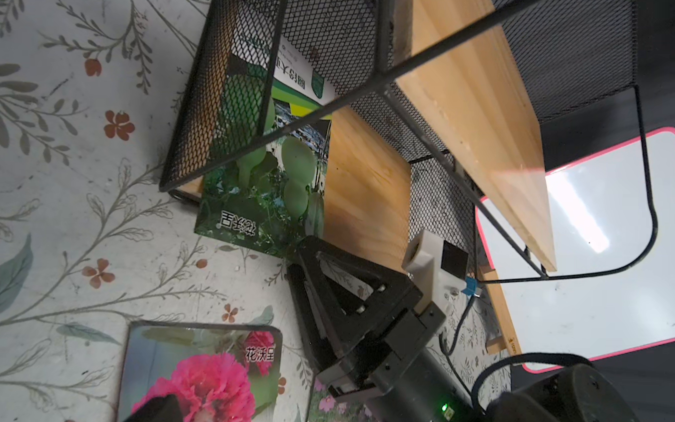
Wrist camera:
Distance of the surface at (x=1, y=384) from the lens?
5.6 in
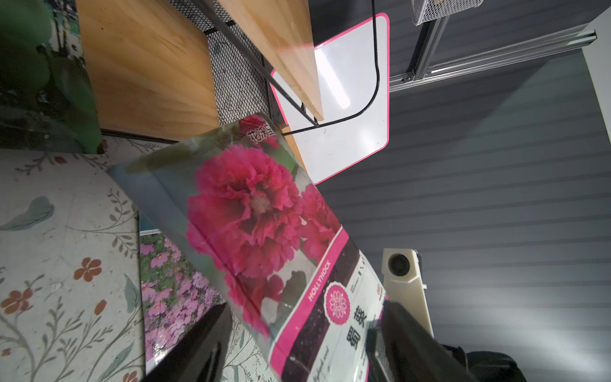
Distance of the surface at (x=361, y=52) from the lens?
18.7 in
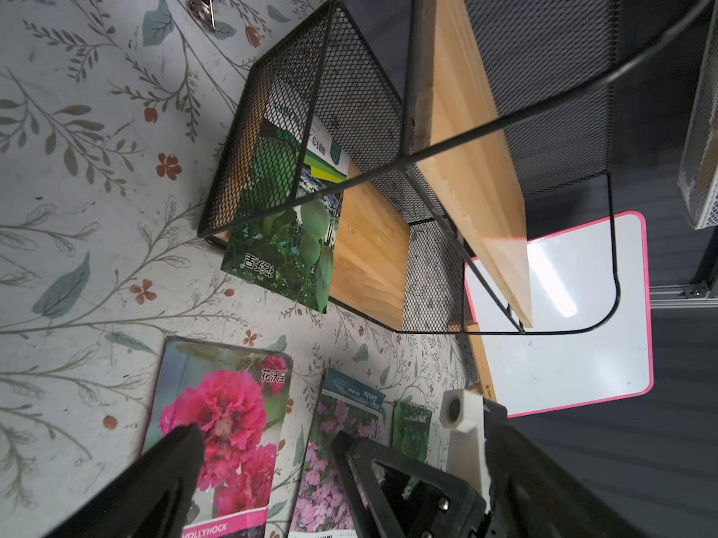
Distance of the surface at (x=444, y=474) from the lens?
8.6 in
